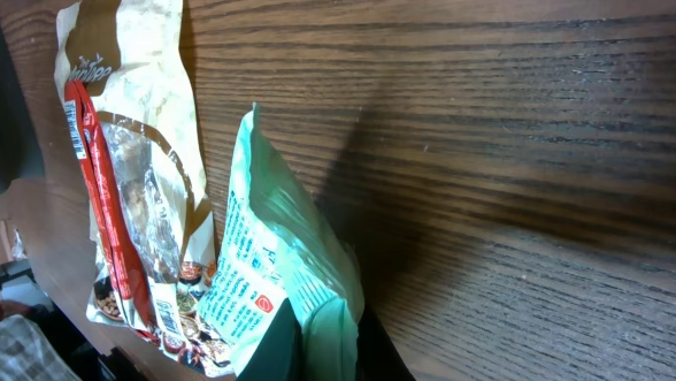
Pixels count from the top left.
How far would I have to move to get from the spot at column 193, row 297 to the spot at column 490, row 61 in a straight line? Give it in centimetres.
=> Roughly 18.5 centimetres in a straight line.
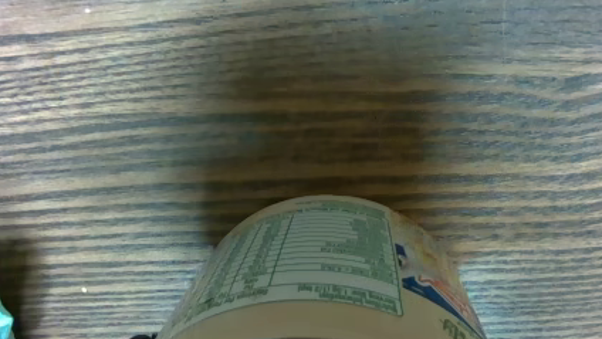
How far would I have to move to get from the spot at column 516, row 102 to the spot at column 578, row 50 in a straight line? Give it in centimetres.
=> Roughly 1.6 centimetres in a straight line.
